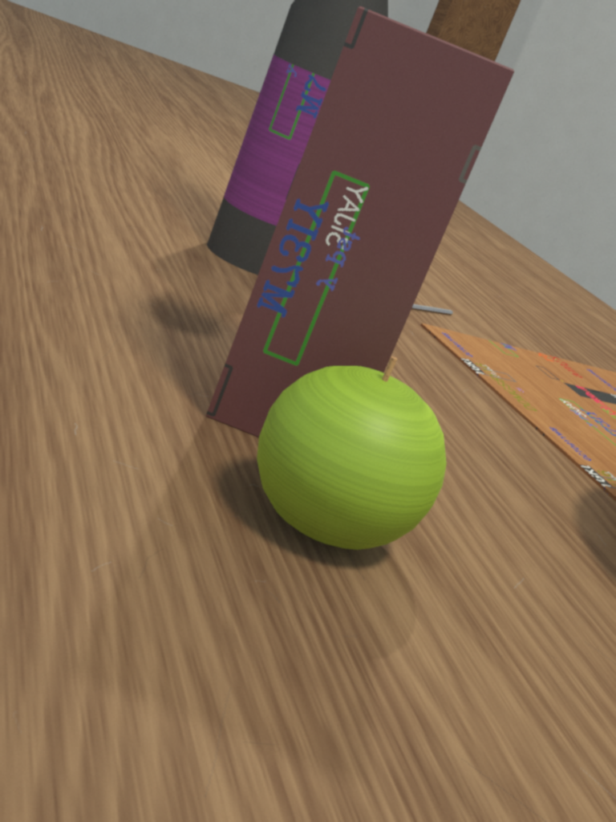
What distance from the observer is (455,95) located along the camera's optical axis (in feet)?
1.46

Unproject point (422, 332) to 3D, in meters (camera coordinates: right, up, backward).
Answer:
(0.089, 0.061, -0.812)

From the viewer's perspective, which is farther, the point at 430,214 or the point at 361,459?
the point at 430,214

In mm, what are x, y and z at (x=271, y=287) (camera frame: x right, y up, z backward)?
(-17, 57, -482)

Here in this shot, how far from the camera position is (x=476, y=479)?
0.57 meters

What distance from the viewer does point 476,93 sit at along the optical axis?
445 millimetres

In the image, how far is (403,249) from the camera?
470 mm

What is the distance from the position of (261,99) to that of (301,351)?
337 millimetres

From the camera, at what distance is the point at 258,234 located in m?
0.77

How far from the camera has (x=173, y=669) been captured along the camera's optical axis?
321mm

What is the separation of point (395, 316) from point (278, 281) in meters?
0.06

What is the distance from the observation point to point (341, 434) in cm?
39.6

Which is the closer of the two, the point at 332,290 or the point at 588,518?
the point at 332,290

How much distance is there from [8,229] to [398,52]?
0.32 meters

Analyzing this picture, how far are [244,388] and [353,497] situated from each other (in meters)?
0.12

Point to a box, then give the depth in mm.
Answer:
(361, 212), 466 mm

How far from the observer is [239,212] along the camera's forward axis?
2.540ft

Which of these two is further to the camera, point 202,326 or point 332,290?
point 202,326
